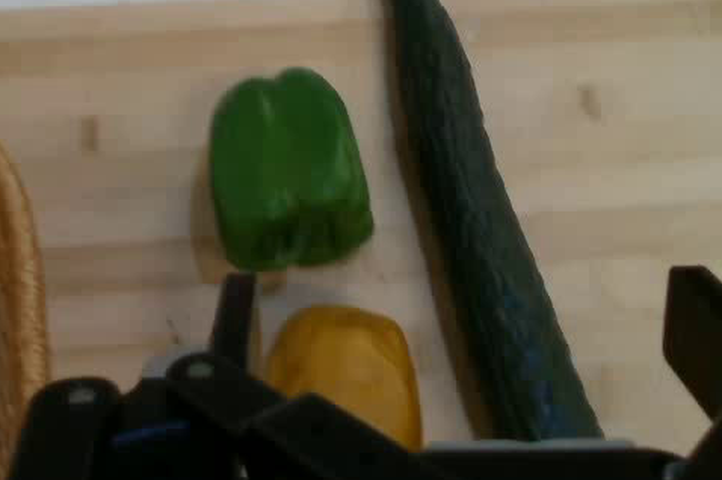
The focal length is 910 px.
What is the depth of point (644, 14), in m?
0.49
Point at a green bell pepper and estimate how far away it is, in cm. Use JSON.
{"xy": [292, 203], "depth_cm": 36.8}
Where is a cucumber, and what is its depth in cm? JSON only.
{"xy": [530, 384], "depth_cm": 35.8}
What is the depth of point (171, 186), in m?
0.44
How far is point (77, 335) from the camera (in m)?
0.40
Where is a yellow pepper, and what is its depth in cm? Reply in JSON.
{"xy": [339, 353], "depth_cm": 34.9}
